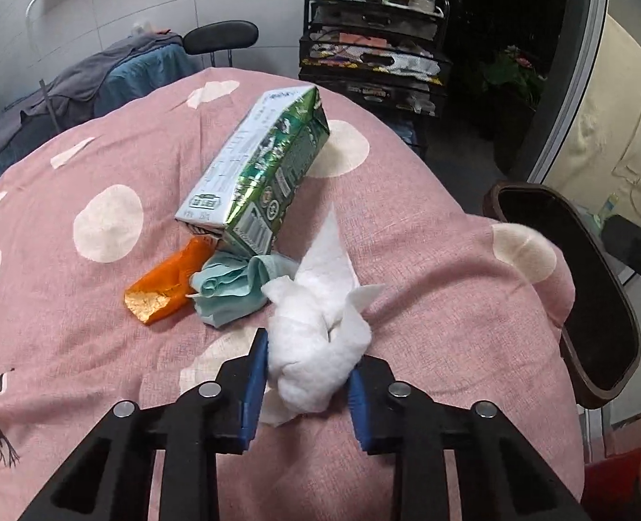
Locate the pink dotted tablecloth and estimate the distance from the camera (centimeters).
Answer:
[69, 323], 13.8 centimeters

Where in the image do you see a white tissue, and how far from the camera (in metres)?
(318, 318), 0.110 metres

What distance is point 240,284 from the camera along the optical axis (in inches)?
5.92

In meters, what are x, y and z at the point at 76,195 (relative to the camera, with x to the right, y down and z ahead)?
(-0.226, -0.061, 0.195)

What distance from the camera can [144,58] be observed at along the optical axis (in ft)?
2.094

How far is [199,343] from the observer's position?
0.531 feet

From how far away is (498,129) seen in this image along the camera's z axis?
5.520 ft

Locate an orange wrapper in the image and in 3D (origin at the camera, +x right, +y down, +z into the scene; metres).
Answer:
(163, 285), at (-0.106, 0.017, 0.177)

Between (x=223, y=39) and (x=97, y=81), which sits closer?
(x=97, y=81)

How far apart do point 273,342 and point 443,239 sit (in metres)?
0.102

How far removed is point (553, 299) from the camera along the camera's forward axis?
0.525ft

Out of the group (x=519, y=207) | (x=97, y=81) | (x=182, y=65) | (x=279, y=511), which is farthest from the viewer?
(x=182, y=65)

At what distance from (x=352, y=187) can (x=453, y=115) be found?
2.486m

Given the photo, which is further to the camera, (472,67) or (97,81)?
(472,67)

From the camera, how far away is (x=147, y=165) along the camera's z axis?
212 mm

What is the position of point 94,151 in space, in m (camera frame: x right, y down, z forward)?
(-0.242, -0.118, 0.226)

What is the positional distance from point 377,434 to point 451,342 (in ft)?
0.239

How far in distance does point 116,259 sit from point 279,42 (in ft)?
3.877

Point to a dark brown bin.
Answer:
(588, 299)

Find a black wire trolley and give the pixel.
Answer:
(375, 63)

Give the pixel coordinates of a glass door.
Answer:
(611, 110)

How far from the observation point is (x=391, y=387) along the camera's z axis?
0.079m

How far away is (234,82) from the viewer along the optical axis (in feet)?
0.932
